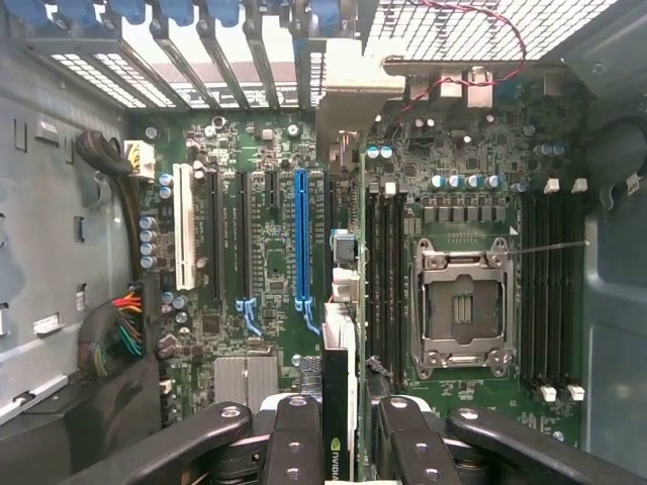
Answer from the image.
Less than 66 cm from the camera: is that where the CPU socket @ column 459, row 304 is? yes
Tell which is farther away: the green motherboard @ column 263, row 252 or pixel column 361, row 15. the green motherboard @ column 263, row 252
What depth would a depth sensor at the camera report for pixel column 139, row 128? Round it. 28 cm
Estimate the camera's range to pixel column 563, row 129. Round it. 29 cm
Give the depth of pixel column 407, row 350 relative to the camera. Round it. 29 cm
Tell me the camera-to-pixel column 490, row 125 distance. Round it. 28 cm
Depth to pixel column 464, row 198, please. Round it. 29 cm
